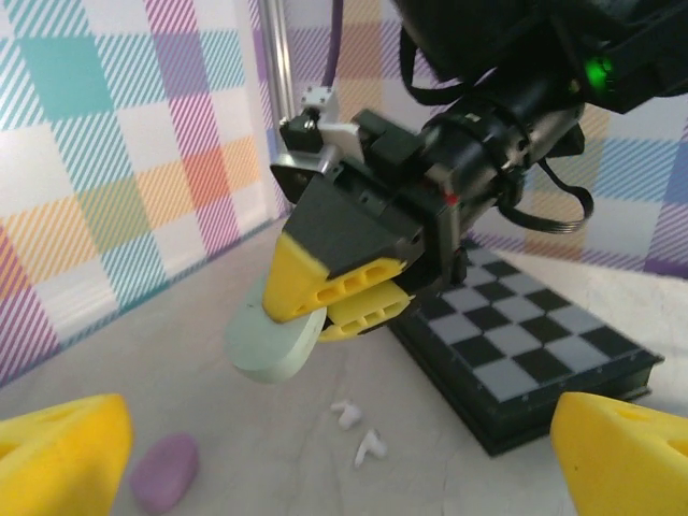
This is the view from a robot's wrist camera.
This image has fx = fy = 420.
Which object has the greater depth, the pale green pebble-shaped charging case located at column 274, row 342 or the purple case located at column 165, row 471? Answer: purple case
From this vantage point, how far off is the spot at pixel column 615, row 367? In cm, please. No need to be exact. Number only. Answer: 37
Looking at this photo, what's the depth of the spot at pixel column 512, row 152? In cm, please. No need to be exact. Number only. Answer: 21
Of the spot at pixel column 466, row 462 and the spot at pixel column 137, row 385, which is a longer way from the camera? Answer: spot at pixel column 137, row 385
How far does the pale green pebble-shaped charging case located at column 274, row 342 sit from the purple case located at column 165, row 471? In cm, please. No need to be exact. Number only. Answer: 21
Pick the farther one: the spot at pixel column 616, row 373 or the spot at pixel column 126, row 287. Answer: spot at pixel column 126, row 287
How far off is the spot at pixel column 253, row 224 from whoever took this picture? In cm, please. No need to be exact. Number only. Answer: 84
